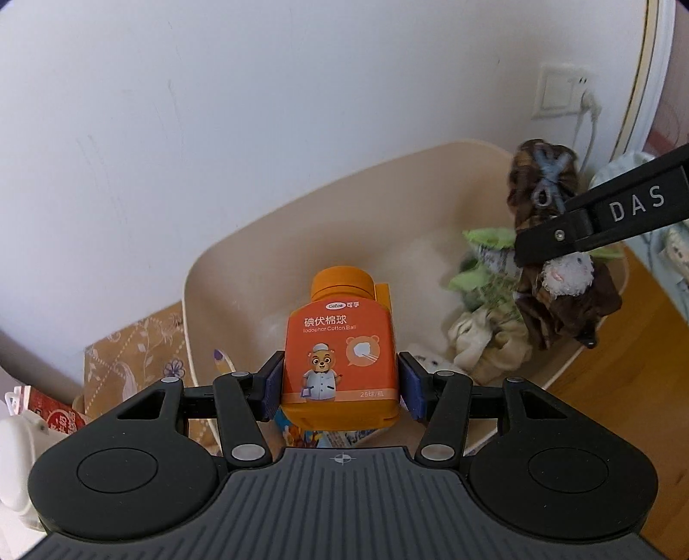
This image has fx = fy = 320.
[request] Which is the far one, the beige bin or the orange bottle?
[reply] the beige bin
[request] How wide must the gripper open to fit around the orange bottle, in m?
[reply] ~0.043 meters
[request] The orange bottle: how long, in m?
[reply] ~0.072 meters
